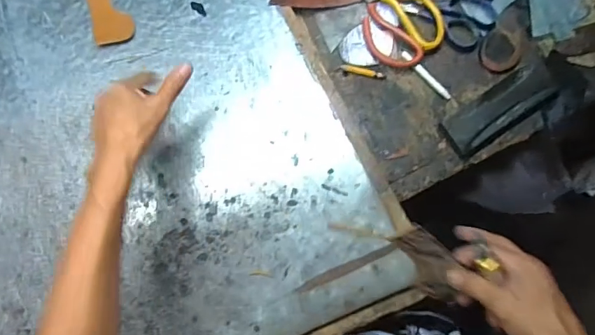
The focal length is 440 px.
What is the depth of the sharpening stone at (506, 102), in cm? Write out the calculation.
Edge pixels: (449, 143), (552, 74)
Actual span parallel to the image plane: about 16.1 cm
Span in the image = sqrt((552 - 449)^2 + (143 - 74)^2) = 124 px
Depth = focal length * actual span / span in the image = 440 * 16.1 / 124 = 57.1 cm
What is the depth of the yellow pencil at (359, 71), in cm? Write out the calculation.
Edge pixels: (339, 67), (384, 75)
Actual span parallel to the image plane: about 6.2 cm
Span in the image = sqrt((384 - 339)^2 + (75 - 67)^2) = 46 px
Depth = focal length * actual span / span in the image = 440 * 6.2 / 46 = 59.3 cm
